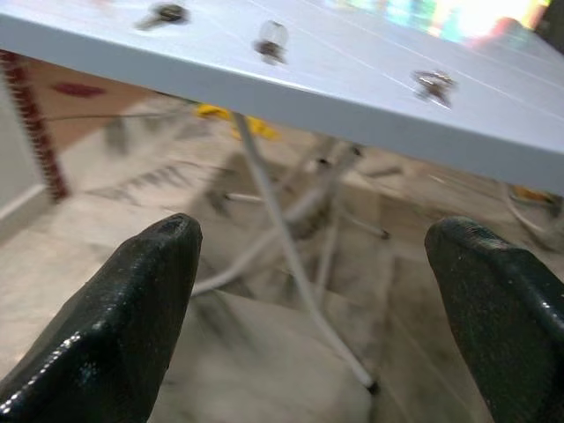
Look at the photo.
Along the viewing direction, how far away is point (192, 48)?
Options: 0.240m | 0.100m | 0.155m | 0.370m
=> 0.370m
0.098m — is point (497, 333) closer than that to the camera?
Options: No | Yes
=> Yes
